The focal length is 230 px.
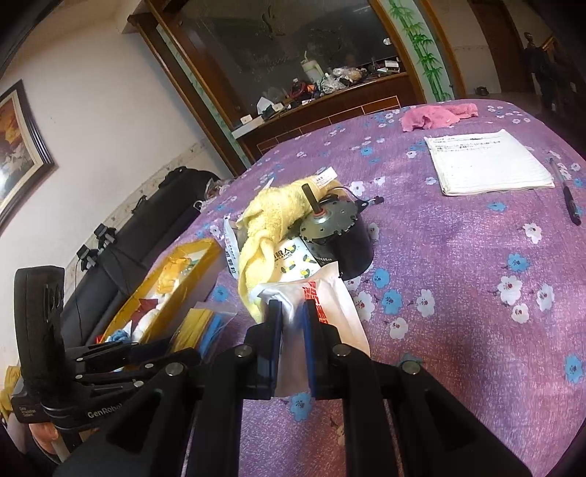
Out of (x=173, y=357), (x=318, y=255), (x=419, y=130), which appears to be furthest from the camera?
(x=419, y=130)

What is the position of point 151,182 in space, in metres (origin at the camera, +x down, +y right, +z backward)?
(-0.481, -1.051, -1.401)

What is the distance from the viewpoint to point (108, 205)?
1129 mm

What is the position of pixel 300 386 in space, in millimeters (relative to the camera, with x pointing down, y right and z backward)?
(75, 5, -105)

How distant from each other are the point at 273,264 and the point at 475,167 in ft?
0.952

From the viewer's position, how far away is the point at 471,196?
189 mm

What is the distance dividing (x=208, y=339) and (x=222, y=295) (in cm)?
9.7

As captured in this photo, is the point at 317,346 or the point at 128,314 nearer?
the point at 317,346

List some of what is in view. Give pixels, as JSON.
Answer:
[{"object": "yellow box", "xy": [204, 253]}, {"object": "pen", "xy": [569, 200]}]

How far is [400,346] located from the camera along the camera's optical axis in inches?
5.31

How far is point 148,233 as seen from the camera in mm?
1178

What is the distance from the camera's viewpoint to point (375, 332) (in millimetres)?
154

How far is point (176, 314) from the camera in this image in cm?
24.7

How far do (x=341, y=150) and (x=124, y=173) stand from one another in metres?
1.541

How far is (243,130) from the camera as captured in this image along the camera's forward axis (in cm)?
137.3

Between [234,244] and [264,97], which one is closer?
[234,244]

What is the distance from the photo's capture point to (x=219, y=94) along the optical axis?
1317mm

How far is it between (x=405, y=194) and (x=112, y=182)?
169.2 cm
